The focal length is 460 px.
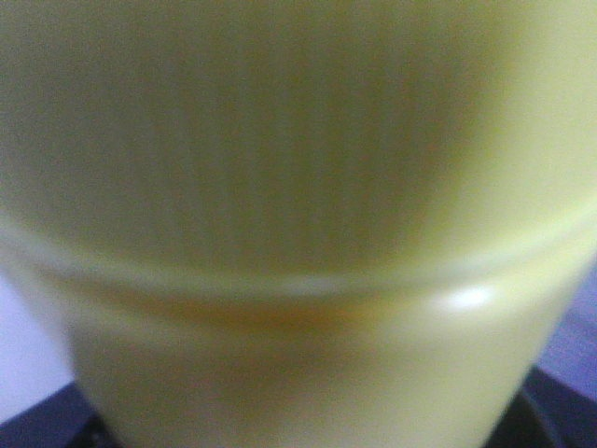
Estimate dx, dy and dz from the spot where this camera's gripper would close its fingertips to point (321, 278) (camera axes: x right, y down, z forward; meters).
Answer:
(0.004, -0.014, 0.013)

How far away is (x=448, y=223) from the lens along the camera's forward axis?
0.436 feet

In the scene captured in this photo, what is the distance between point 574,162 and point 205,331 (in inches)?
4.87

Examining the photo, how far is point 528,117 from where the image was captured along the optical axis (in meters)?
0.133

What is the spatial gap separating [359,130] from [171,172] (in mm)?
57

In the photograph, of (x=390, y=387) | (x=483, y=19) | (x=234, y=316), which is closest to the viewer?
(x=390, y=387)

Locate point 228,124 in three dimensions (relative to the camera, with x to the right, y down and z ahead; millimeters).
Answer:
(-19, -25, 131)

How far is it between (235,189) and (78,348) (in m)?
0.057

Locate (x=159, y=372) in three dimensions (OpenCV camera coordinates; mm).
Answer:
(-23, 27, 79)

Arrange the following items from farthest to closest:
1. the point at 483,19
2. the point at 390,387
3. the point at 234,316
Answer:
1. the point at 483,19
2. the point at 234,316
3. the point at 390,387

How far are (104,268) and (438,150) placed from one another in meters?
0.106

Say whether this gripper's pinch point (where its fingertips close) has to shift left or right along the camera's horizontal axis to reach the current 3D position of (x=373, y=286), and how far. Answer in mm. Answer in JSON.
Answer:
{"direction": "right", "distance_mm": 19}

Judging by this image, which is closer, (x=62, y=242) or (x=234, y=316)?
(x=234, y=316)

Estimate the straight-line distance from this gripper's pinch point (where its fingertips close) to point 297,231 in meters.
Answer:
0.031

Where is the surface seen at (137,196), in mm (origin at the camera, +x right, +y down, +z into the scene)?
(-48, -5, 140)

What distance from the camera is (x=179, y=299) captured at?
129 millimetres

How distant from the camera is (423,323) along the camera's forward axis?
4.55 inches

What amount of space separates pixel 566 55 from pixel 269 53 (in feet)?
0.272

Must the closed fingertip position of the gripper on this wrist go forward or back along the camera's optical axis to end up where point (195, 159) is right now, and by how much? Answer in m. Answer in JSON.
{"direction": "forward", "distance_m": 0.019}

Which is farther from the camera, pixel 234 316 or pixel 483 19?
pixel 483 19

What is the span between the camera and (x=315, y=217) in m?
0.131

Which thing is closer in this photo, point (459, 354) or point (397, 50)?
point (459, 354)

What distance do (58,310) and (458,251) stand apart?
0.394ft

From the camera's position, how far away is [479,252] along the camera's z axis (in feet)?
0.448

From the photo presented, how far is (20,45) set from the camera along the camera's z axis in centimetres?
13.3

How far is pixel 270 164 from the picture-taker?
0.429ft

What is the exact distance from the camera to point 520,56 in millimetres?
128
